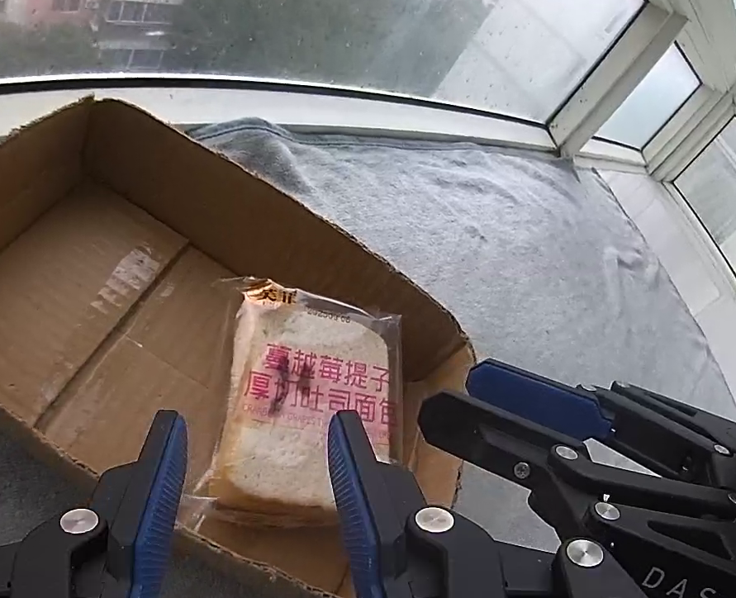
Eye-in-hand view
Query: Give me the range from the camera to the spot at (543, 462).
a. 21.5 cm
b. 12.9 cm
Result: b
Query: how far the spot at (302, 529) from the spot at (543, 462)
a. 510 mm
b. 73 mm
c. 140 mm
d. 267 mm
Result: c
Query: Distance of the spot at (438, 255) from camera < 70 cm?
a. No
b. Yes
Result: b
